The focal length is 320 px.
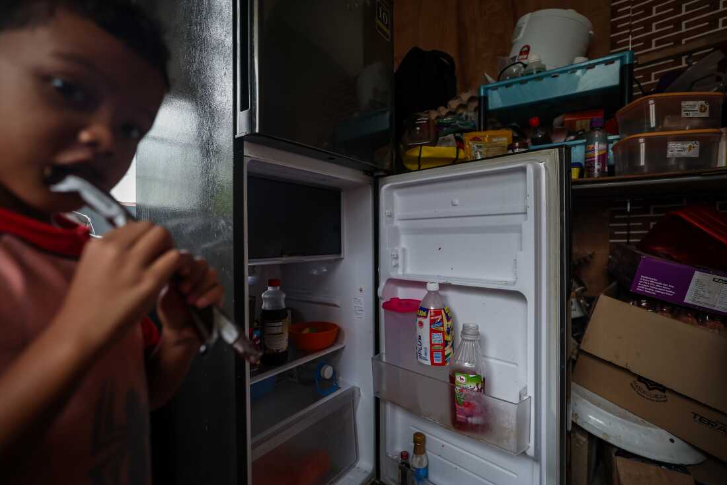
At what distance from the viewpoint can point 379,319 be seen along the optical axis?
1.19 metres

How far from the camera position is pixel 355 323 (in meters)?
1.25

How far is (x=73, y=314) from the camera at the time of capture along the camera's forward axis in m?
0.26

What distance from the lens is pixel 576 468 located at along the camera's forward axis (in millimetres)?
1055

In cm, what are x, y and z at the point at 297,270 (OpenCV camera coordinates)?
(-30, 13, 145)

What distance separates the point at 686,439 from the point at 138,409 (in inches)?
54.8

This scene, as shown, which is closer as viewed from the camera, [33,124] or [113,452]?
[33,124]

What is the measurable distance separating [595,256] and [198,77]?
1570 mm

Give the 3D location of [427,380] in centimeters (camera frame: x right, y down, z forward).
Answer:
(20, 44, 101)

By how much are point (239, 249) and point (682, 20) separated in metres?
1.80

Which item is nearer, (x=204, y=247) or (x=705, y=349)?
(x=204, y=247)

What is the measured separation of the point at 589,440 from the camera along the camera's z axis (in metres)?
1.07

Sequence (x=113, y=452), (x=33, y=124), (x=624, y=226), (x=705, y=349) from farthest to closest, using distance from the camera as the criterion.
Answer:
(x=624, y=226) → (x=705, y=349) → (x=113, y=452) → (x=33, y=124)

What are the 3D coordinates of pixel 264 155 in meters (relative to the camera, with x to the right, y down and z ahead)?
(-0.24, -0.21, 0.77)

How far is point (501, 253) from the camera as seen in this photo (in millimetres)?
944

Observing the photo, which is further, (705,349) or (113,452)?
(705,349)

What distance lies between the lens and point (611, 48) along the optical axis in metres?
1.35

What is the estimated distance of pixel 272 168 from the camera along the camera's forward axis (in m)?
0.87

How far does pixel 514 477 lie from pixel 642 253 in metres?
0.85

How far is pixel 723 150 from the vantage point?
921 mm

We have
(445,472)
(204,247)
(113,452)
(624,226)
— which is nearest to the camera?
(113,452)

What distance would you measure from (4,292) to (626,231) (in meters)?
1.72

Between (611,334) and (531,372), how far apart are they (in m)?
0.41
